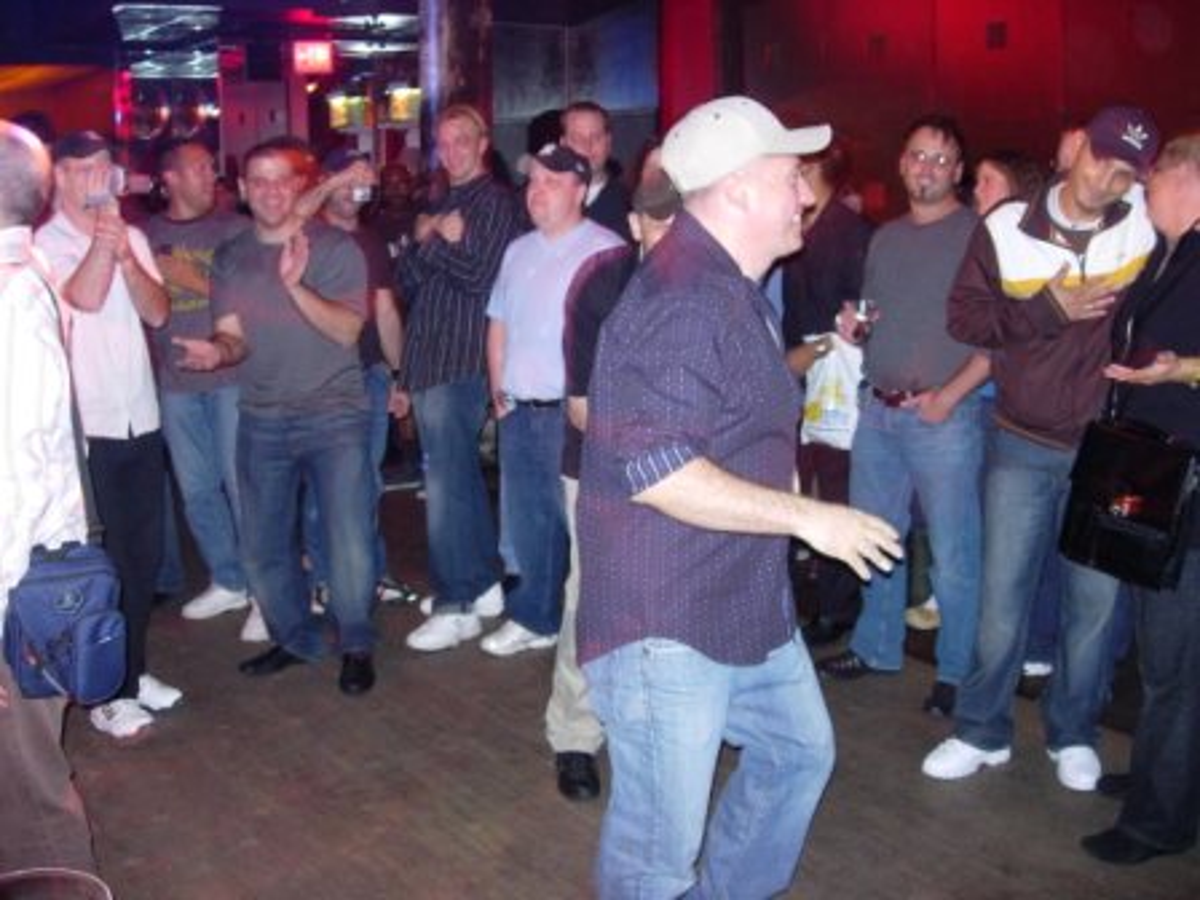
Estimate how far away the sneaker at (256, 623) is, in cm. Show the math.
Edges: (254, 602), (254, 643)
Actual span parallel to the image plane ≈ 15.1 cm
Span in pixels = 643 - 602 = 41 px
Focal length ≈ 1320 px
Distance = focal length · actual span / span in pixels = 1320 · 15.1 / 41 = 486.1 cm
